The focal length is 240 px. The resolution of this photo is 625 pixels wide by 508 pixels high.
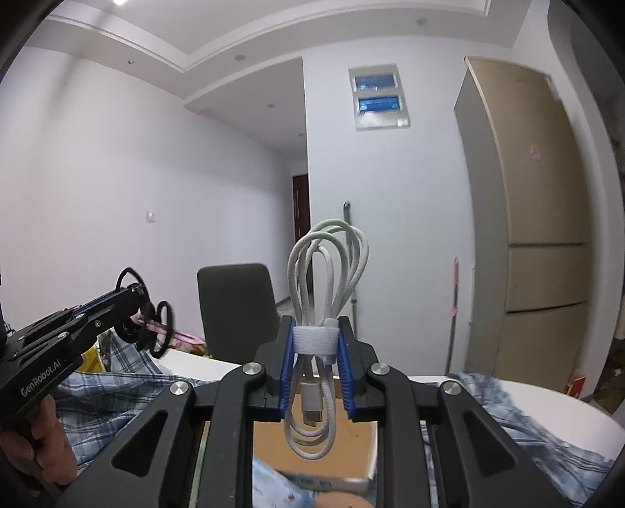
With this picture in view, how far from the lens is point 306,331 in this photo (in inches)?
4.08

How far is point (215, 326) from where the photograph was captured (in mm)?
1073

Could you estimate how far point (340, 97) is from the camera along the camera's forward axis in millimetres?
1282

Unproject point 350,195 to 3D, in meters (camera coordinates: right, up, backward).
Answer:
(0.227, 0.380, -1.338)

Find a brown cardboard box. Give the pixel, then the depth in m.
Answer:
[351, 449], 0.233 m

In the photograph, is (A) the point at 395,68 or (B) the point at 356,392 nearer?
(B) the point at 356,392

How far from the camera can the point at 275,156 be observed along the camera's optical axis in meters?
3.683

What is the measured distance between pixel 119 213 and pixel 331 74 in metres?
1.796

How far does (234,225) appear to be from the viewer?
273.2 centimetres

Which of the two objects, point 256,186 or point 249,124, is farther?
point 256,186

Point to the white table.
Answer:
(519, 395)

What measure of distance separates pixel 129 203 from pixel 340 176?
1542 mm

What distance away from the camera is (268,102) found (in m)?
2.094

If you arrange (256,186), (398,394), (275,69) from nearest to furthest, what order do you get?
(398,394) → (275,69) → (256,186)

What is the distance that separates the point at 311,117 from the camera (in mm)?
1362

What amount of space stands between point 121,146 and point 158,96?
2.095 ft

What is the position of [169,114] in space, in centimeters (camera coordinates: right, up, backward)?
(-130.6, 134.7, -161.8)

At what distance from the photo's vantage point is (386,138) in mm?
1226

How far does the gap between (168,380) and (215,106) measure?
253.8 centimetres
